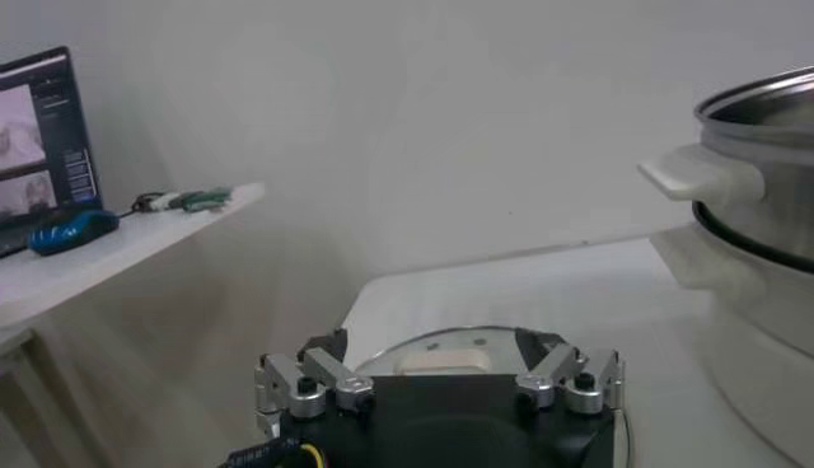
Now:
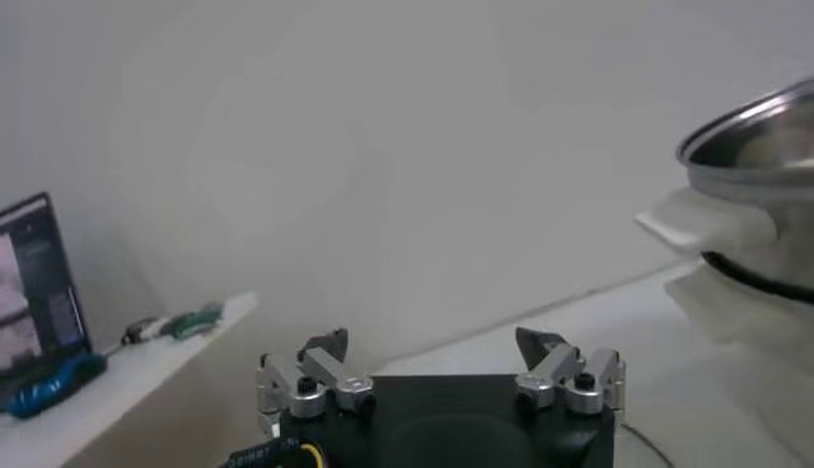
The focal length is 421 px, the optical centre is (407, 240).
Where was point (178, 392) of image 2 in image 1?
[179, 269]
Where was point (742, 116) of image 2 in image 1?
[771, 86]
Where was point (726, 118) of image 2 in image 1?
[755, 86]
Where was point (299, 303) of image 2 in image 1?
[303, 205]
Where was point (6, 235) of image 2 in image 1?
[26, 87]
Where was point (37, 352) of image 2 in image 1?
[52, 204]
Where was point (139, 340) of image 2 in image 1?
[149, 209]
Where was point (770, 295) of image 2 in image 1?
[741, 252]
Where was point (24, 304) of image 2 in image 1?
[42, 156]
